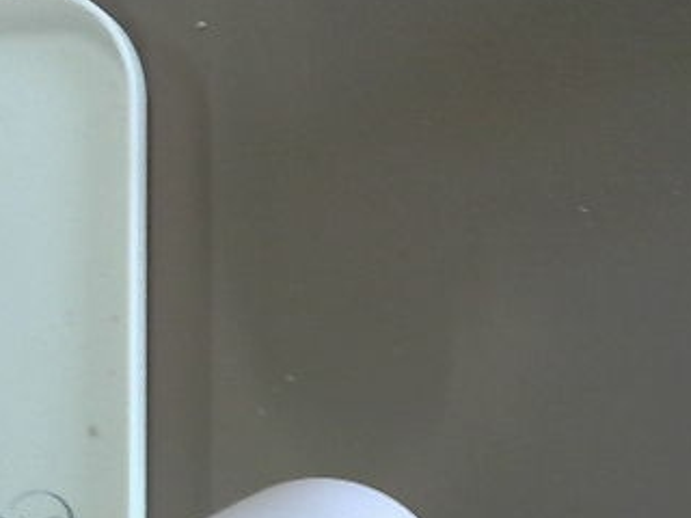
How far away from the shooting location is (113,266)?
318 millimetres

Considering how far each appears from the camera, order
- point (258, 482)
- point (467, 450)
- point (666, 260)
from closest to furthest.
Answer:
point (666, 260) → point (467, 450) → point (258, 482)

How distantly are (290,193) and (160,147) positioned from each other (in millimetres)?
46

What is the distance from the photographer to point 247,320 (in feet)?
0.999

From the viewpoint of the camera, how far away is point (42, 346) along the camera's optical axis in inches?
12.91

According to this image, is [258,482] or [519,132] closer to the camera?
[519,132]

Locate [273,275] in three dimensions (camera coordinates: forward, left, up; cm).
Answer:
(30.1, 2.2, -0.5)

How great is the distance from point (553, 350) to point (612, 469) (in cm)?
3.5

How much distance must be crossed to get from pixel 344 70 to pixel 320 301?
68 mm

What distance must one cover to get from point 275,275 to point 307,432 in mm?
48

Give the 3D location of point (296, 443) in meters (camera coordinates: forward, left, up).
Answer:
(0.301, 0.014, -0.055)

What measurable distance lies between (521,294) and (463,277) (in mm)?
17

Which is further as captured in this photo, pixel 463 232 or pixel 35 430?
pixel 35 430

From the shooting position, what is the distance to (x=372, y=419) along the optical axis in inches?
11.51

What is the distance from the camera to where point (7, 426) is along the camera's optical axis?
0.333 metres

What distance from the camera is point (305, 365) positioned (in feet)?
0.981

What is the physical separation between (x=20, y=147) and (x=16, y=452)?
0.099m

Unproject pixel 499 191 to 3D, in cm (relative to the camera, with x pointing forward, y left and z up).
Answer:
(27.7, -4.3, 1.9)

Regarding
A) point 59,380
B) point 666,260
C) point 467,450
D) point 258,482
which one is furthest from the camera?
point 59,380

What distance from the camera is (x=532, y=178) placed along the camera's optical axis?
274mm

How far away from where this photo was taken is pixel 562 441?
27.4 cm

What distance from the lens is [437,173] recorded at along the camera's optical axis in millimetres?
283

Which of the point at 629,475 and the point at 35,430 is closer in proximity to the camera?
the point at 629,475
